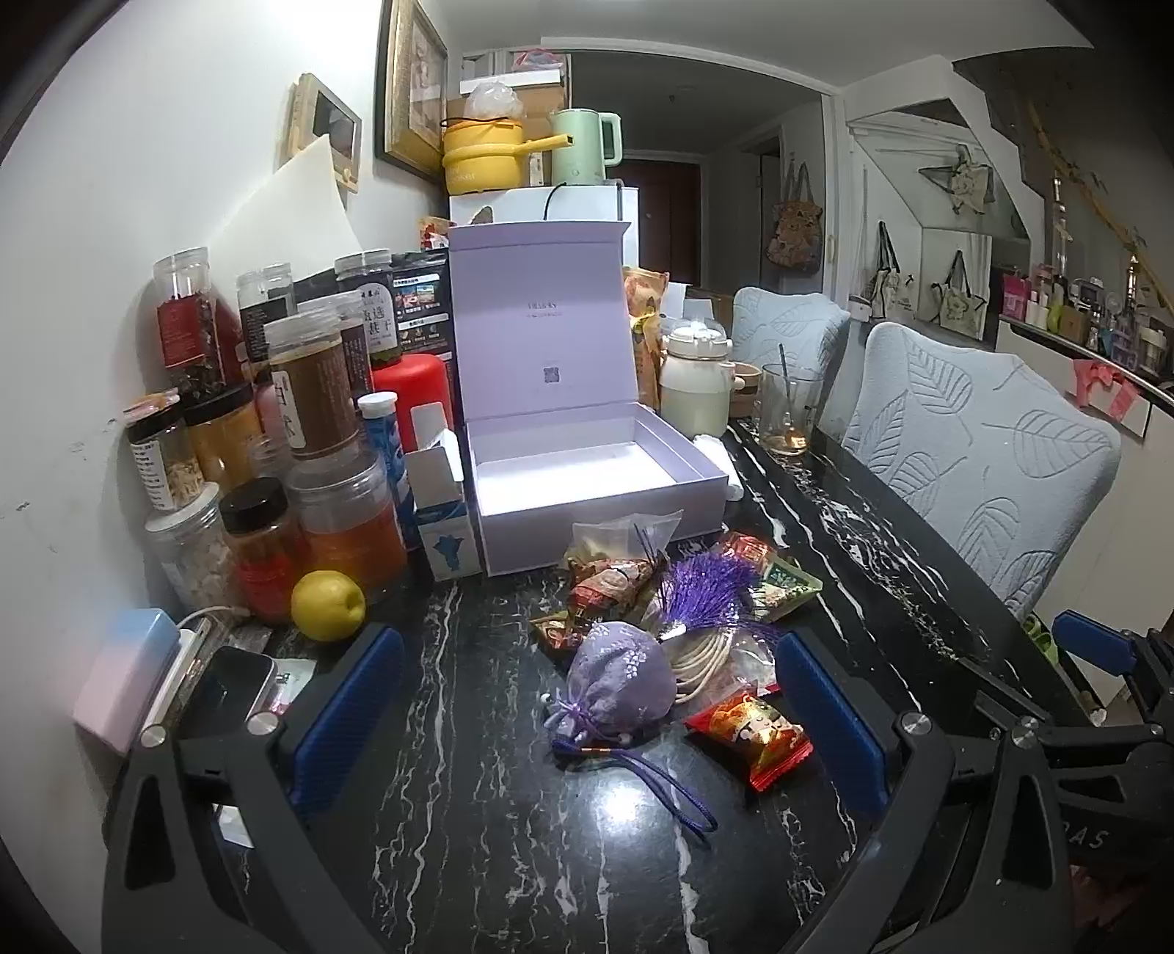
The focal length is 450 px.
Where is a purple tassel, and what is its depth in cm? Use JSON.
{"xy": [703, 588], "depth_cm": 28.1}
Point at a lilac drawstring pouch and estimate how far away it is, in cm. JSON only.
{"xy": [621, 687], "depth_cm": 22.4}
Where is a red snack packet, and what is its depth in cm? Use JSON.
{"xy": [743, 723], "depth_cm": 20.6}
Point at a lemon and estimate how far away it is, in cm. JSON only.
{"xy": [328, 607], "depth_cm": 27.2}
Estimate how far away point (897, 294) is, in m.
1.673
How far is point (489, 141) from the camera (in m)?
0.866
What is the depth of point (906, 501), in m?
0.504
